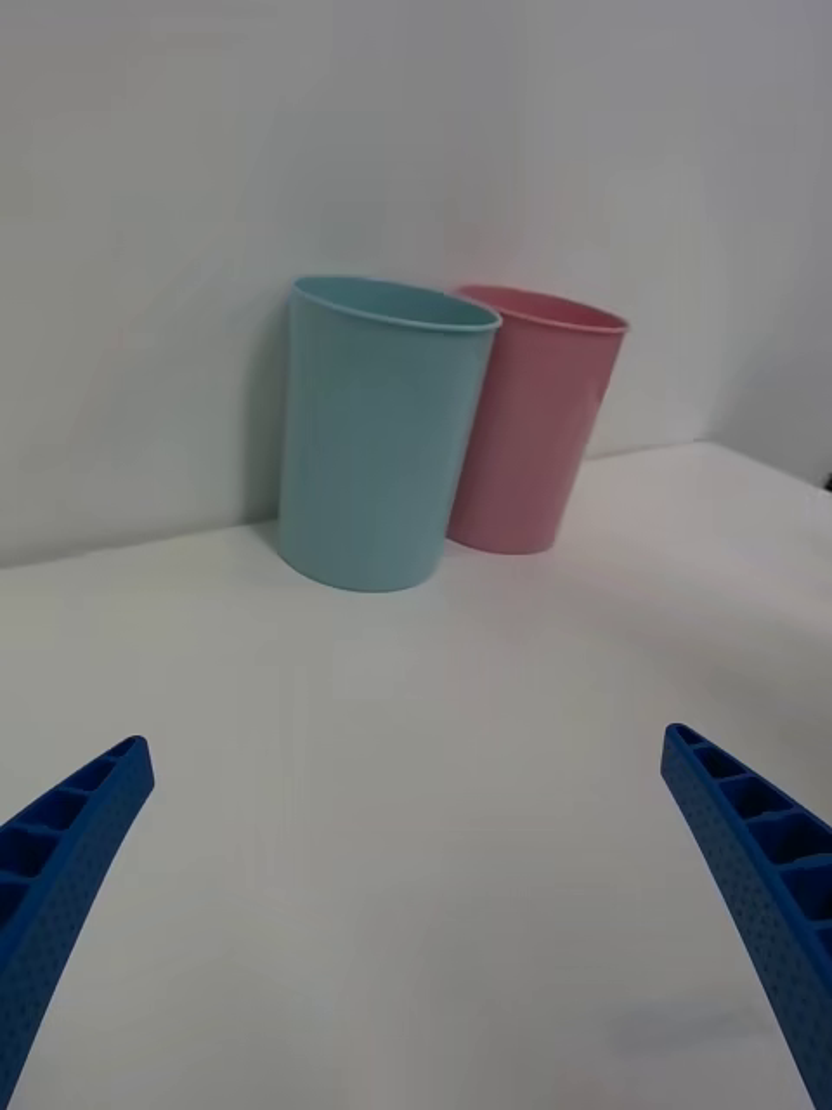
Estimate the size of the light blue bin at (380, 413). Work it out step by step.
True size: about 26.7 cm
Opposite edges: (325, 581), (402, 284)
Apparent size = sqrt((402 - 325)^2 + (581 - 284)^2) = 307 px
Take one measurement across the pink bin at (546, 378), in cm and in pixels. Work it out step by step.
True size: about 26.4 cm
Opposite edges: (530, 552), (545, 296)
Apparent size = sqrt((545 - 530)^2 + (552 - 296)^2) = 256 px
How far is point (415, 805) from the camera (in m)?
0.391
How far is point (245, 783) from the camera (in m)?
0.386
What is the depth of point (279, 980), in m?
0.296
